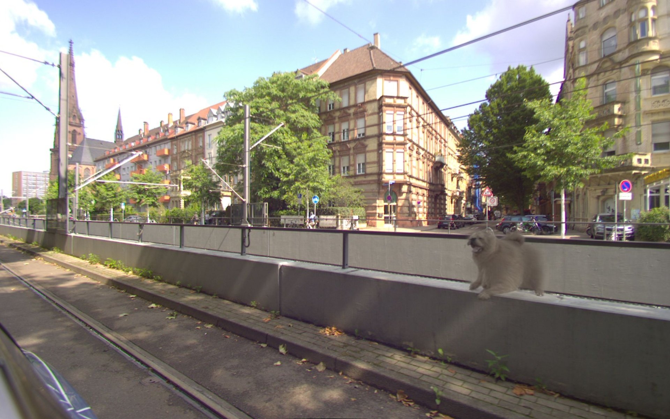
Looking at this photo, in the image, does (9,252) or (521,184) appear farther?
(521,184)

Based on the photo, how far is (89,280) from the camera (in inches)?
309

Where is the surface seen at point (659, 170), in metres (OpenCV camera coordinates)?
(20.56, -2.27, 21.69)

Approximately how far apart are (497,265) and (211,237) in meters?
15.7

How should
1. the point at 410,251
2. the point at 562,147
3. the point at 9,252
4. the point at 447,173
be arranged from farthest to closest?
the point at 447,173
the point at 562,147
the point at 9,252
the point at 410,251

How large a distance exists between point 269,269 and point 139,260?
31.6 ft

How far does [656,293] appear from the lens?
792cm

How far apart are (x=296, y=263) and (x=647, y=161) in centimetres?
2297

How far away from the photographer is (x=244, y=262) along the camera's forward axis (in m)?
18.3

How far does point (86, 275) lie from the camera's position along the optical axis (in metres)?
8.12

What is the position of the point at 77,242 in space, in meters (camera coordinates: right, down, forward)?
(-7.67, 1.02, 10.58)

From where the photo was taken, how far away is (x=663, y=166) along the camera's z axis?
2163cm

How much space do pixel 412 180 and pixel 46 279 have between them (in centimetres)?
3410

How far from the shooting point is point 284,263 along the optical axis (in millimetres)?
16280

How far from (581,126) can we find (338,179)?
21258 millimetres

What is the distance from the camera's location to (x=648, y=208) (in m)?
22.4

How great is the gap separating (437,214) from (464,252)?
40.7 meters

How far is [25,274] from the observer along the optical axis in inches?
346

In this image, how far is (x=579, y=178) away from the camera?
16.3 metres

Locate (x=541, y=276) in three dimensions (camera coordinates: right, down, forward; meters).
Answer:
(5.73, 1.79, 9.44)

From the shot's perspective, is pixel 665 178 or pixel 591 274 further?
pixel 665 178

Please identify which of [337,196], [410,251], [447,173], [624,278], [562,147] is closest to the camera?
[624,278]
